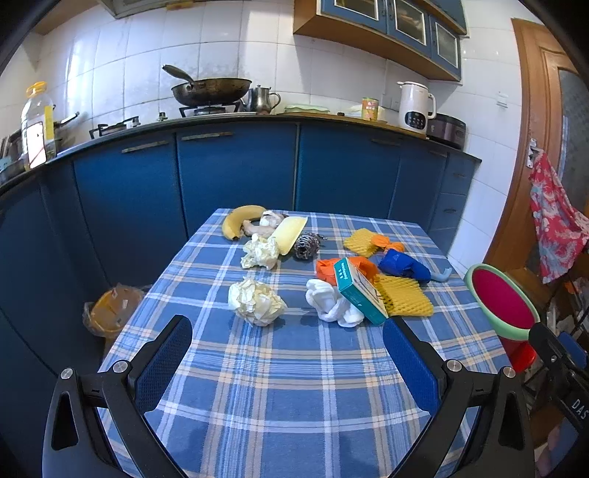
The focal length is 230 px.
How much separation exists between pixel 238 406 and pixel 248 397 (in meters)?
0.015

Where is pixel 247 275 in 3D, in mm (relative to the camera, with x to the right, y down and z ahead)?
(-65, 38, 350)

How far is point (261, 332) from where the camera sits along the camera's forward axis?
25.7 cm

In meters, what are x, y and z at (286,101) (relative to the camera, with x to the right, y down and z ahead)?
(-0.014, -0.795, 1.015)

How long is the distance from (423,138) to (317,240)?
0.824m

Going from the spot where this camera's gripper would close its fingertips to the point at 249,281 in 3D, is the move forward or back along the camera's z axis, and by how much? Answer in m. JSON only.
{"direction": "forward", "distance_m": 0.119}

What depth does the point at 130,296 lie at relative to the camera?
25.26 inches

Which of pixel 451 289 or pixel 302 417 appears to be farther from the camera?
pixel 451 289

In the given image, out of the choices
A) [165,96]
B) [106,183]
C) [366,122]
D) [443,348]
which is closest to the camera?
[443,348]

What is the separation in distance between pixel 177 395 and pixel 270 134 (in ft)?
2.247

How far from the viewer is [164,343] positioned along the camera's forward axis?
0.079m

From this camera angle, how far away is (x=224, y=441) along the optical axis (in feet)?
0.465

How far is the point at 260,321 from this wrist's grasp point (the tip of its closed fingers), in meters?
0.127

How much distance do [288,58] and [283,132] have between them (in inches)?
26.89

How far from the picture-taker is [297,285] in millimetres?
337

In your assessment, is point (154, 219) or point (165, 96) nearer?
point (154, 219)

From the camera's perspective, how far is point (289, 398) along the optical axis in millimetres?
187

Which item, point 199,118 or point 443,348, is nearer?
point 443,348

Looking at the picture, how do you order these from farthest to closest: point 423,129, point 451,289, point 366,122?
1. point 423,129
2. point 366,122
3. point 451,289

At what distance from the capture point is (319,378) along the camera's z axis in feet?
0.683

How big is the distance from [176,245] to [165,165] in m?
0.277

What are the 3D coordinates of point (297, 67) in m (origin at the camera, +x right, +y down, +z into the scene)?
(0.045, -0.984, 0.918)

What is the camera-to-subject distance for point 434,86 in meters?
1.097

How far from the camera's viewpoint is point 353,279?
239 millimetres

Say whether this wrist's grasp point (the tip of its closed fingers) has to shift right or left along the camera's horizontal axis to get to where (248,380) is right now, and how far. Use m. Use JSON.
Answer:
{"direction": "left", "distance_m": 0.041}

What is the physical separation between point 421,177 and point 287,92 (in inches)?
32.02

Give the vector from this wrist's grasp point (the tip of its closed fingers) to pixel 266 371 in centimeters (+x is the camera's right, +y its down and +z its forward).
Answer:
(-2.4, 9.1, 8.3)
